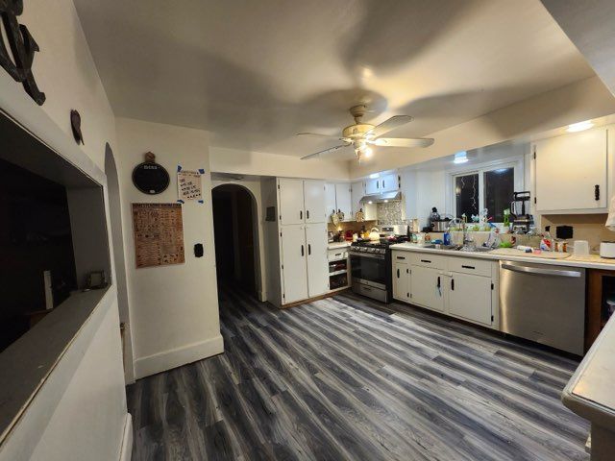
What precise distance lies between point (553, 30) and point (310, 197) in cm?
309

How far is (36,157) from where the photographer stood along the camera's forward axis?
714 millimetres

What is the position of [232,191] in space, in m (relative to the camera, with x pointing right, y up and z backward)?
(-1.61, 0.83, -5.40)

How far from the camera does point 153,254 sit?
94.4 inches

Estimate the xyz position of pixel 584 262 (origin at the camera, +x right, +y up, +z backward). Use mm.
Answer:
(2385, -277, -2178)

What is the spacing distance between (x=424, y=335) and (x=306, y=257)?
198cm

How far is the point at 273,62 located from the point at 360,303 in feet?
11.2

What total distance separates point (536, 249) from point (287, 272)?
10.2ft

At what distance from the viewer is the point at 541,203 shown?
259 centimetres

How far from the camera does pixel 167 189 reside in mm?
2445

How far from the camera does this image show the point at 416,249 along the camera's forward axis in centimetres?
346

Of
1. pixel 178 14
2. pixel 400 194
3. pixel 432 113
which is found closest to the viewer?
pixel 178 14

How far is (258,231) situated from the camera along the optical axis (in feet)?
14.0

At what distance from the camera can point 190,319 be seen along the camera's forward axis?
2.58 m

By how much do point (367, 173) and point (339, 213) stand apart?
94 centimetres

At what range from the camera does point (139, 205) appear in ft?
7.67

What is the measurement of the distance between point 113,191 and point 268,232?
2314 mm

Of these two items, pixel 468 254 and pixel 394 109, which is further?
pixel 468 254

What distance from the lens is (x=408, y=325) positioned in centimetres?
314

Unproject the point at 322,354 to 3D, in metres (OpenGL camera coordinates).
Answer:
(0.15, -1.27, -2.58)

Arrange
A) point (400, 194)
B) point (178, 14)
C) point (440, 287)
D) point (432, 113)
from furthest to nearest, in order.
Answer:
point (400, 194) → point (440, 287) → point (432, 113) → point (178, 14)

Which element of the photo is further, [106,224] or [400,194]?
[400,194]

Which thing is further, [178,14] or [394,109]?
[394,109]
